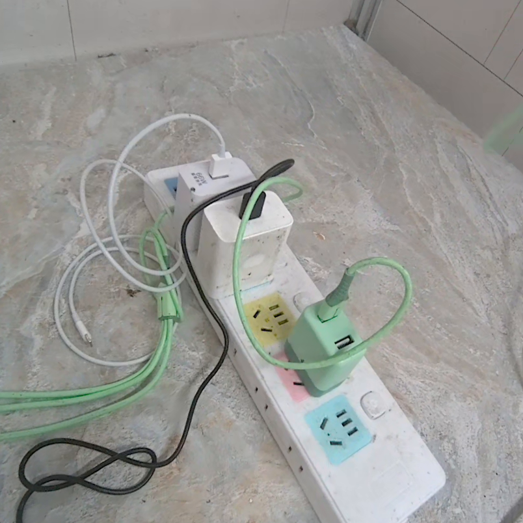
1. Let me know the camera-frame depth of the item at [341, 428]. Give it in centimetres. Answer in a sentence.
The item at [341, 428] sits about 27.6cm away.
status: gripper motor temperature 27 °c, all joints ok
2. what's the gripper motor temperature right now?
27 °c
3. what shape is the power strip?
it's a long, narrow rectangle.
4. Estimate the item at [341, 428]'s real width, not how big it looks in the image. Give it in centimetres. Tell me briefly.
About 3.2cm, judging by the image.
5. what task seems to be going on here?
plugging in or unplugging chargers
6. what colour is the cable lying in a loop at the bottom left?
black
